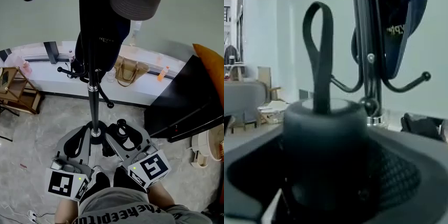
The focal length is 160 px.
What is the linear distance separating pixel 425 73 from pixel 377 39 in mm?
145

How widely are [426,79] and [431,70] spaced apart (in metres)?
0.515

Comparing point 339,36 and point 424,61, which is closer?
point 424,61

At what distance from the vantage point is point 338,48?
114.6 cm

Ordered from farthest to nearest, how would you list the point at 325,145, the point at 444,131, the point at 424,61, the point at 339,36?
the point at 339,36 > the point at 444,131 > the point at 424,61 > the point at 325,145

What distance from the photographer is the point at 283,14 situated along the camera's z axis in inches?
59.54

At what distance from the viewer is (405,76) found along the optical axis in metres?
0.826

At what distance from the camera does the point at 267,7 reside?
1633mm

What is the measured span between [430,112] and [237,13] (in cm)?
376.4

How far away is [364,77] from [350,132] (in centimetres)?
20.0

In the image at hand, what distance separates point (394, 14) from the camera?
259 mm

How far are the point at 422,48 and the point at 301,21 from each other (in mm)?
1287

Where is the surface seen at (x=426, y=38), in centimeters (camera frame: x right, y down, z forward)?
(46.1, -33.3, 67.2)

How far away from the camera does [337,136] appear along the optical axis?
0.287ft

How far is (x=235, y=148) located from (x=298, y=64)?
1.756 m

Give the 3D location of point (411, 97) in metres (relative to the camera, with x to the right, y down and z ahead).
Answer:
(0.411, -0.061, 0.838)

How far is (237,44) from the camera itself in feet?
9.299

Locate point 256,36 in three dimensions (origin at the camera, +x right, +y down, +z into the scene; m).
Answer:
(-1.303, -1.133, 2.160)

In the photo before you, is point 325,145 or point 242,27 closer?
point 325,145

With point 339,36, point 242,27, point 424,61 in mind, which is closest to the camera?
point 424,61

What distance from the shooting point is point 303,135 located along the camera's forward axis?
89 millimetres

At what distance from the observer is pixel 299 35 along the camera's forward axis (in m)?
1.554
